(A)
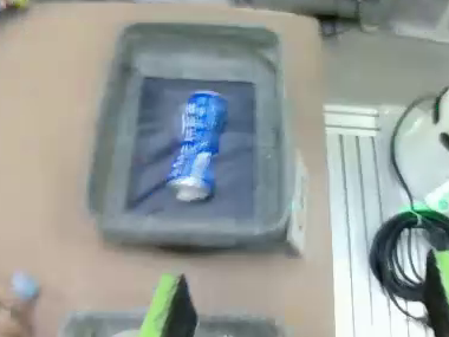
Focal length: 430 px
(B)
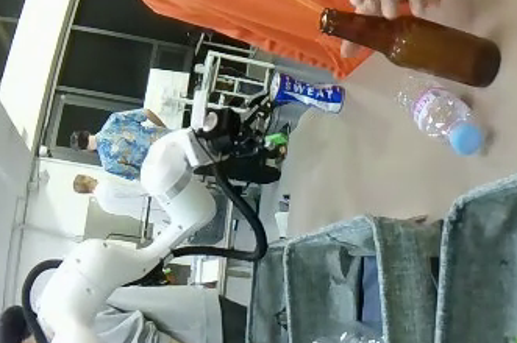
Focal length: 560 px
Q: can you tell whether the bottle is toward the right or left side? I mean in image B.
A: right
